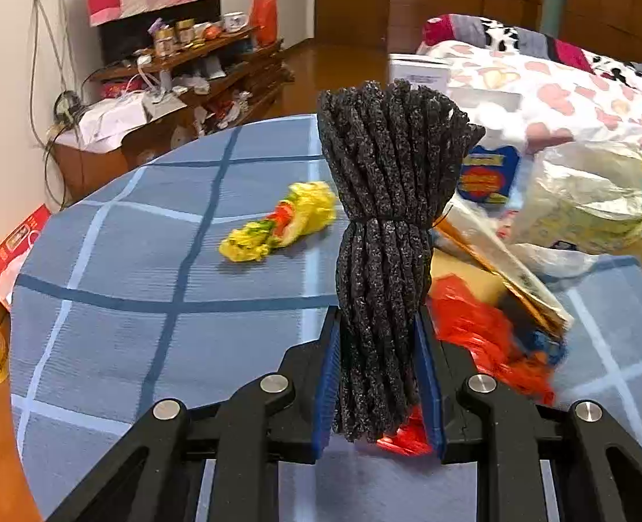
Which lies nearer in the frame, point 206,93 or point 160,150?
point 160,150

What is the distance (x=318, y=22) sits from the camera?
3.344 metres

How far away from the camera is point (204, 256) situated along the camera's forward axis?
297mm

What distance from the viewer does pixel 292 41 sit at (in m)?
3.195

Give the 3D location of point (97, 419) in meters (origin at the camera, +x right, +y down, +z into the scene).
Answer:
(-0.152, 0.107, 0.187)

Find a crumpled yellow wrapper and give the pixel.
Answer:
(278, 228)

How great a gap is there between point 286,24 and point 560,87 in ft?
10.194

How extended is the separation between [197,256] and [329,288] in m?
0.118

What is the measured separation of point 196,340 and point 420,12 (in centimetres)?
335.3

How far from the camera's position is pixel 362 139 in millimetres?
98

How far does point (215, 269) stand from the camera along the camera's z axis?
0.286 m

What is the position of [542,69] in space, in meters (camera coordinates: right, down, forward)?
(0.775, -0.682, 0.959)

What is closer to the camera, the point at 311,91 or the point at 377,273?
the point at 377,273

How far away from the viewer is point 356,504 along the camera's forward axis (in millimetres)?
157

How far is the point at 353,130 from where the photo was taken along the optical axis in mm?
99

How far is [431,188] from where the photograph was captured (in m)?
0.102

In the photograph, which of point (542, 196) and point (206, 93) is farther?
point (206, 93)

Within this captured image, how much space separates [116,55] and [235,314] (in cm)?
151.6
